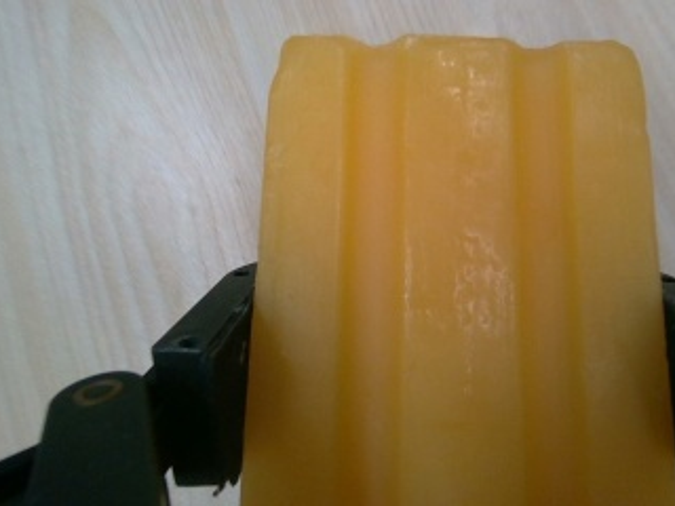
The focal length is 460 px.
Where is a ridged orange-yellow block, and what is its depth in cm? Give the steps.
Position in the image: (458, 380)
Edges: (258, 271), (657, 271)
Size in the image = 657 - 258 = 399 px
Actual size: about 6.8 cm
Distance from the camera = focal length * actual size / size in the image = 460 * 6.8 / 399 = 7.8 cm
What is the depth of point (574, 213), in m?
0.08
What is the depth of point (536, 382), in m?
0.07
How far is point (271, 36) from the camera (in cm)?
12.9
